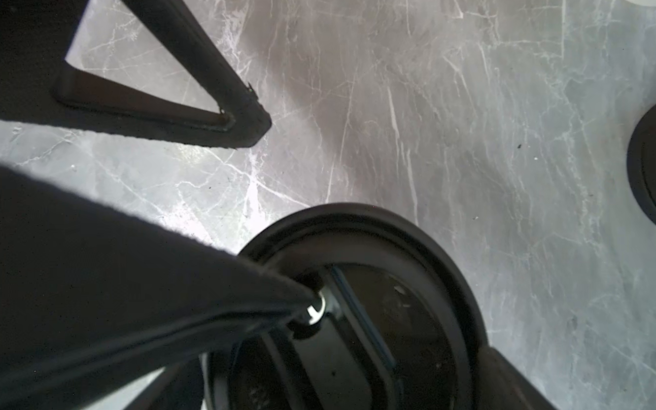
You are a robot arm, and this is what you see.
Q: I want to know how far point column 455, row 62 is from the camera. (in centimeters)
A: 21 centimeters, roughly.
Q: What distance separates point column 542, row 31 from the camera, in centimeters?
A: 20 centimeters or so.
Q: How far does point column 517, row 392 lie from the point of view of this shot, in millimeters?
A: Approximately 76 millimeters.
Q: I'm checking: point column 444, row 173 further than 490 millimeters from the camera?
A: Nope.
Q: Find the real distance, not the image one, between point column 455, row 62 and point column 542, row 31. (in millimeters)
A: Best guess: 60 millimeters.
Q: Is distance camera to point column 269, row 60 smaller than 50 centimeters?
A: Yep.
